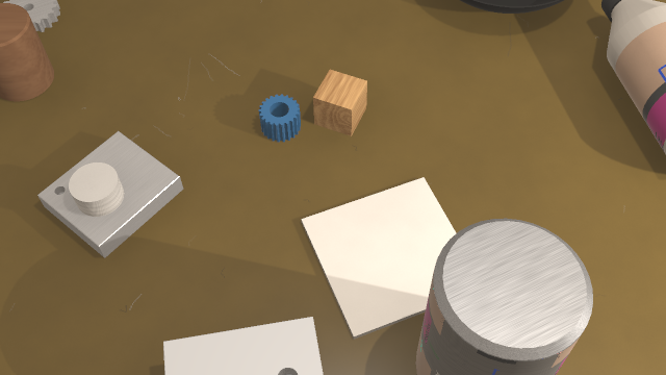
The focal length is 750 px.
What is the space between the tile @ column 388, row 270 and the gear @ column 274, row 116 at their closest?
6.8 cm

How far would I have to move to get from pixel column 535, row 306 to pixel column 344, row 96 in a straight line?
23.1 cm

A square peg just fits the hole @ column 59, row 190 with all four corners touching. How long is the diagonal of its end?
0.7 cm

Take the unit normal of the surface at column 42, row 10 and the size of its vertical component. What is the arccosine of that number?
1 deg

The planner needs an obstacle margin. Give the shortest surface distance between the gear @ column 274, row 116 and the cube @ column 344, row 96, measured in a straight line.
1.0 cm

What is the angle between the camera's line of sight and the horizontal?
55 deg

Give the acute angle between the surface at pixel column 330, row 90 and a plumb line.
90 deg

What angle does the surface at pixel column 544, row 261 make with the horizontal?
0 deg

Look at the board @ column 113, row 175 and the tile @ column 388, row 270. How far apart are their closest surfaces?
8.6 cm

